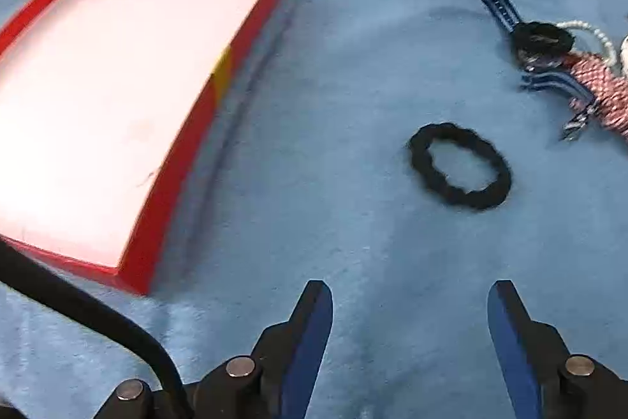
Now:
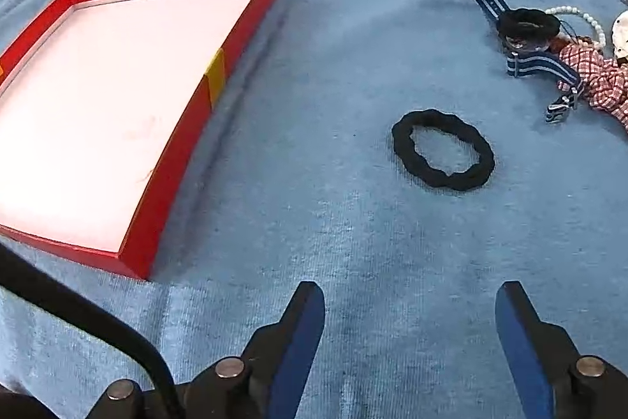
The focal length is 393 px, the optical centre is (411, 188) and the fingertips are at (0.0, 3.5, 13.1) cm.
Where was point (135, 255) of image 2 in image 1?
[134, 268]
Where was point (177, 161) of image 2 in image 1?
[180, 168]
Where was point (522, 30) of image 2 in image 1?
[536, 44]
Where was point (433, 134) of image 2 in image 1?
[451, 148]
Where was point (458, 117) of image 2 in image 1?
[474, 132]
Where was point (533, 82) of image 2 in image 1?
[546, 98]
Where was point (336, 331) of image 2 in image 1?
[353, 357]
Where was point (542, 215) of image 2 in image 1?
[556, 236]
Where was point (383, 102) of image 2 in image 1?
[394, 113]
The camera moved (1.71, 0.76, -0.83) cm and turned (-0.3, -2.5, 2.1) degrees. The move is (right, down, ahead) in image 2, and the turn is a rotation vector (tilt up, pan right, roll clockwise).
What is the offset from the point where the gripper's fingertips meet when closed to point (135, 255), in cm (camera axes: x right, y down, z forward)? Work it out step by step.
Same point in image 1: (134, 268)
Lens distortion: too large to triangulate
Depth ≈ 14.4 cm
Right of the camera ≈ -12.6 cm
Down from the camera ≈ 3.1 cm
From the fingertips = (right, down, depth) − fingertips = (-12.6, 3.1, 14.4) − (0.0, 3.5, 13.1) = (-12.6, -0.4, 1.3) cm
Between the fingers? no
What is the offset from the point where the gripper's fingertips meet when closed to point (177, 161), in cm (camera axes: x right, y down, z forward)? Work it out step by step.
Same point in image 1: (180, 168)
Lens distortion: too large to triangulate
Depth ≈ 17.8 cm
Right of the camera ≈ -12.2 cm
Down from the camera ≈ -1.4 cm
From the fingertips = (right, down, depth) − fingertips = (-12.2, -1.4, 17.8) − (0.0, 3.5, 13.1) = (-12.2, -4.9, 4.7) cm
Between the fingers? no
